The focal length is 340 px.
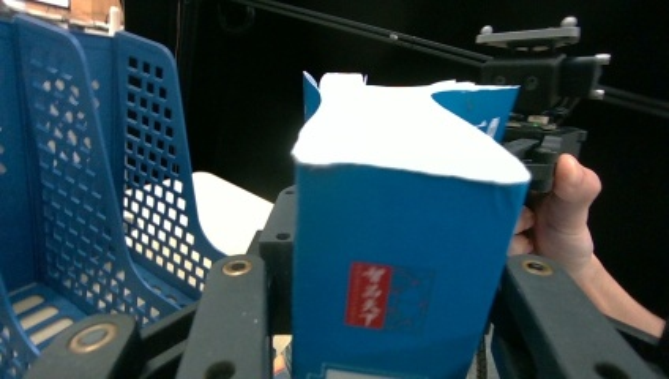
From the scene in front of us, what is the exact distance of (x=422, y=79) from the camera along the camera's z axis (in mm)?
1135

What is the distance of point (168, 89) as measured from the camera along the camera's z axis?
333 mm

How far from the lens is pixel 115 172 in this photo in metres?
0.392

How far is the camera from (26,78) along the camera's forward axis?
290 millimetres

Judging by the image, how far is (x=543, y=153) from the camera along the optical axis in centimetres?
19.2

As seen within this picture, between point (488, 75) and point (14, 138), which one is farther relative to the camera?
point (14, 138)

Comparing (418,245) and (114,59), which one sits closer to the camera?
(418,245)

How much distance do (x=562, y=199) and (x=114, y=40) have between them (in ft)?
1.381

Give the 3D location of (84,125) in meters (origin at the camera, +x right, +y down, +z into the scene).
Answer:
(-0.205, -0.052, 0.278)

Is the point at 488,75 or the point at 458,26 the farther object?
the point at 458,26

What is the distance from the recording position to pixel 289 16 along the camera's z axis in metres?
1.329

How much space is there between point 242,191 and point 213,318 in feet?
2.137

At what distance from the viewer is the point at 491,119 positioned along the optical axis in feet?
0.633

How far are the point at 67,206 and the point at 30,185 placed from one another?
0.051 m

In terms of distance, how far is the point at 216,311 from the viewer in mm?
65

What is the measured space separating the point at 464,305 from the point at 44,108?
1.198 feet

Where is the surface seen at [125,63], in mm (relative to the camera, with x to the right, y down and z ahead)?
(-215, -129, 348)

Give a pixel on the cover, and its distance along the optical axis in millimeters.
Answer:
(398,277), 65 millimeters
